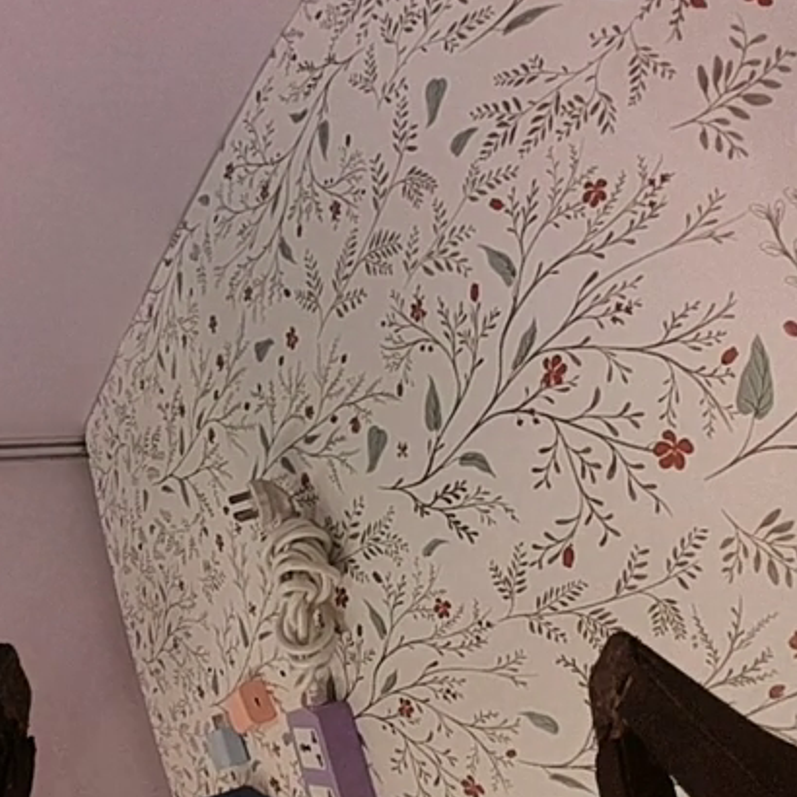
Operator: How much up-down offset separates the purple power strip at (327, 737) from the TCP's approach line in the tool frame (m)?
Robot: 0.353 down
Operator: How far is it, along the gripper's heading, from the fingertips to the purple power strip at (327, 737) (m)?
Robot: 0.206
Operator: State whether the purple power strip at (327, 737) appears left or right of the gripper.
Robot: right
